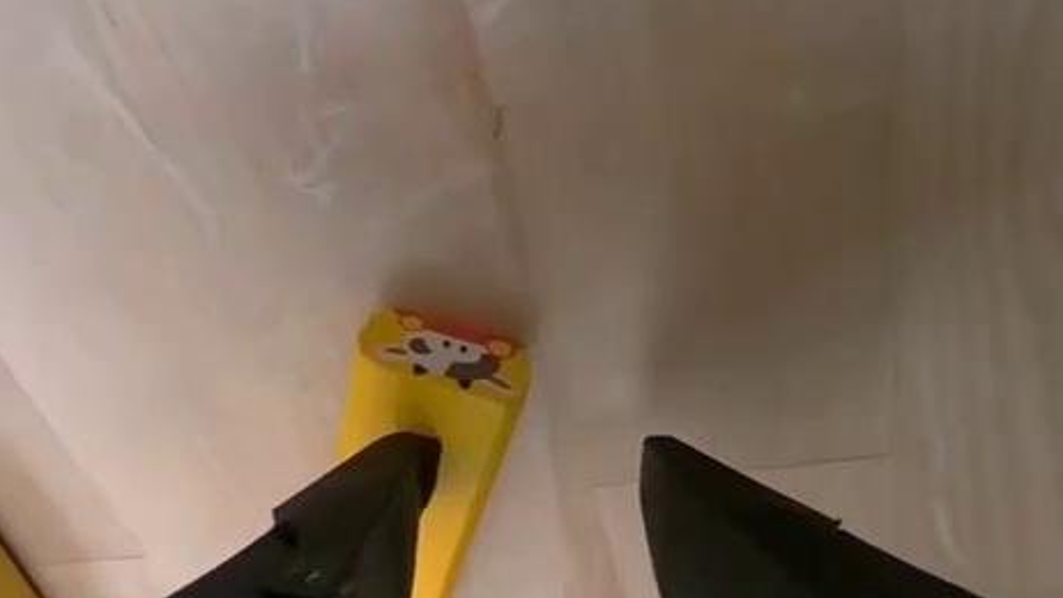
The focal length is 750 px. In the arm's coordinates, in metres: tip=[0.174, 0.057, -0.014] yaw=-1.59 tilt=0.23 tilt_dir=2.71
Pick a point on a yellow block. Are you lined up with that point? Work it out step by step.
Yellow block: pixel (447, 435)
Going straight down, the gripper lands at: (549, 440)
Offset right in the picture ~ -0.014 m
Offset up in the picture ~ 0.008 m
Picture right, in the arm's axes = (cos(yaw), sin(yaw)) = (cos(-1.59), sin(-1.59)) = (-0.019, -1.000)
Picture up, in the arm's axes = (-sin(yaw), cos(yaw)) = (1.000, -0.019)
Move = offset right * picture right + offset up * picture up = -0.014 * (-0.019, -1.000) + 0.008 * (1.000, -0.019) = (0.008, 0.014) m
New position = tip + move = (0.174, 0.057) + (0.008, 0.014) = (0.182, 0.071) m
Length of the move = sqrt(0.008**2 + 0.014**2) = 0.016 m
Lined up (within 0.02 m)? 0.016 < 0.02, so yes
